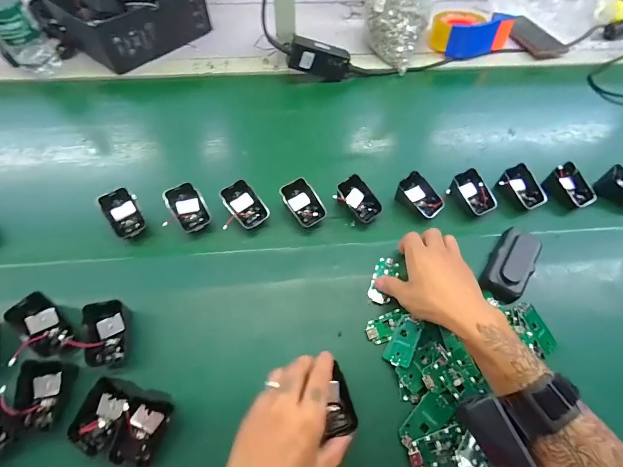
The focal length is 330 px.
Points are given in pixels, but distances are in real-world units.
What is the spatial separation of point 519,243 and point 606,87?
540 millimetres

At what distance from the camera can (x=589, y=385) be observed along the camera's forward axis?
60.1 centimetres

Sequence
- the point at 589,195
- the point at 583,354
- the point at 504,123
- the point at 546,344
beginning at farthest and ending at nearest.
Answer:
the point at 504,123
the point at 583,354
the point at 589,195
the point at 546,344

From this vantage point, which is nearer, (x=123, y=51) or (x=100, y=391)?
(x=100, y=391)

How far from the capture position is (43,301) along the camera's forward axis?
1.235 ft

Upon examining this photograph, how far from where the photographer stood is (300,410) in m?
0.27

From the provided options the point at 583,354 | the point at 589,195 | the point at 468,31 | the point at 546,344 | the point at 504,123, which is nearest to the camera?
the point at 546,344

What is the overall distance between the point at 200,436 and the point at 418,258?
356mm

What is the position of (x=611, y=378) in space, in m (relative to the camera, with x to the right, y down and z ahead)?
(0.515, 0.249, 0.568)

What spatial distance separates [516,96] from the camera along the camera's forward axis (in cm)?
76.3

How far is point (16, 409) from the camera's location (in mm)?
338

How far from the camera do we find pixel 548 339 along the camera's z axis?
40.2cm

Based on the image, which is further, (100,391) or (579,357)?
(579,357)

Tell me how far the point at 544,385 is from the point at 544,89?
70.2 cm

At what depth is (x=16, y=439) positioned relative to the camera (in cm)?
33.8

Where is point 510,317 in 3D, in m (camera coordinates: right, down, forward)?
(0.249, 0.105, 0.414)

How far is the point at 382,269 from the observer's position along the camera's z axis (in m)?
0.44

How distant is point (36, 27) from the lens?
1.949 feet

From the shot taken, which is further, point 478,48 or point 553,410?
point 478,48

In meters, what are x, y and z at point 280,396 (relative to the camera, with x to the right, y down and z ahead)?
(-0.026, 0.137, 0.278)

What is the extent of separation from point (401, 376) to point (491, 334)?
0.385 ft

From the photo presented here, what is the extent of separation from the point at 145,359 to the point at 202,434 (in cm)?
12.1

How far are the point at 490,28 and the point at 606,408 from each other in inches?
29.55
